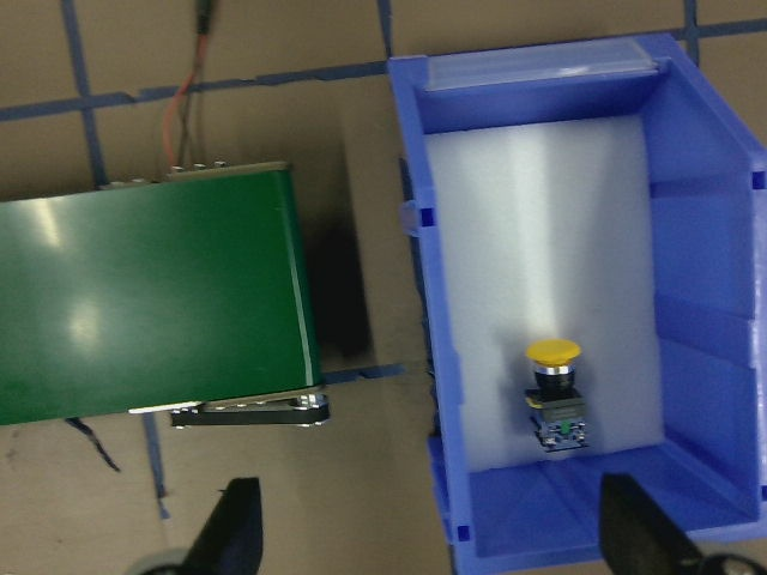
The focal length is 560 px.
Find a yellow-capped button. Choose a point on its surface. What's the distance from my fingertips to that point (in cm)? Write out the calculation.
Where the fingertips would meet: at (426, 488), depth ~ 16.0 cm
Yellow-capped button: at (547, 352), depth ~ 40.6 cm
Ahead = object depth - fingertip depth = 40.6 - 16.0 = 24.6 cm
Right of the fingertips ~ 10.5 cm
Down from the fingertips ~ -1.0 cm
Straight-line distance = sqrt(ahead**2 + right**2 + down**2) = sqrt(24.6**2 + 10.5**2 + (-1.0)**2) = 26.8 cm
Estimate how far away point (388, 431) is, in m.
0.468
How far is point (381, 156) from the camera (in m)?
0.439
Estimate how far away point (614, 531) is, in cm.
13.6
